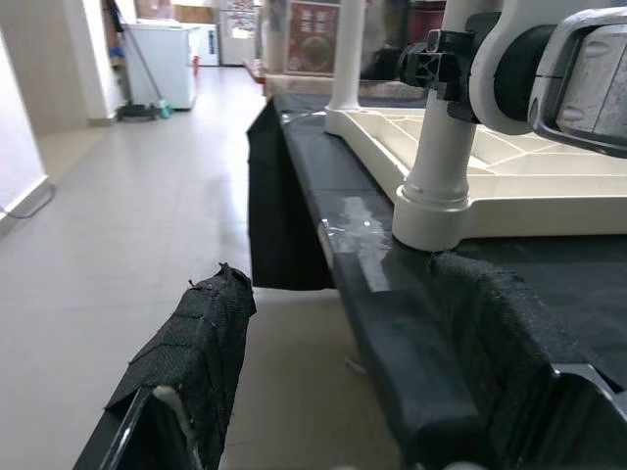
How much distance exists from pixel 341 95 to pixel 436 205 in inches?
12.91

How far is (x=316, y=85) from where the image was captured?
108.7 centimetres

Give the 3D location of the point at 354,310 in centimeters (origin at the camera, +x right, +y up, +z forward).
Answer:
(2.3, -4.6, 23.1)

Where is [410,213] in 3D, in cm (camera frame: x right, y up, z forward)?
(6.7, 1.3, 27.8)

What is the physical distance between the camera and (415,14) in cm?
115.5

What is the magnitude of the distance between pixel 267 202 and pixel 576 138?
0.79 meters

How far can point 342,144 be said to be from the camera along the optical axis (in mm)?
525

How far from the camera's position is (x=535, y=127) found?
164 millimetres

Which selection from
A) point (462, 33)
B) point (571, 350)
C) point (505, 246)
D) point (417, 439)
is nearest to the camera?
point (571, 350)

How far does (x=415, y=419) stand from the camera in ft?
0.54

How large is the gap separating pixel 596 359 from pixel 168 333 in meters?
0.22

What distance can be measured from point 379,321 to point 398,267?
6.0 centimetres

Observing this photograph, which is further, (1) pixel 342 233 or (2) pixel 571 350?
(1) pixel 342 233

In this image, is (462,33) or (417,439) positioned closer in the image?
(417,439)

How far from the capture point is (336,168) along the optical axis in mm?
442

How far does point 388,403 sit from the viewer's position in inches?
6.96

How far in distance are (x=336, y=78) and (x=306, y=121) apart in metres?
0.10

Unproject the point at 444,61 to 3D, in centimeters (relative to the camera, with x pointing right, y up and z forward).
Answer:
(7.3, 9.8, 22.4)

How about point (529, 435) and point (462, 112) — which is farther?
point (462, 112)

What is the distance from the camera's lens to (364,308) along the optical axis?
228 millimetres

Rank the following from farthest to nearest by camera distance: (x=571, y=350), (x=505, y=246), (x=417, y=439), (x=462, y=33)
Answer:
(x=505, y=246)
(x=462, y=33)
(x=417, y=439)
(x=571, y=350)

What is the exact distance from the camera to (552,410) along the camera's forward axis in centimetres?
6.2

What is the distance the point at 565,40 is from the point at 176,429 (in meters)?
0.17
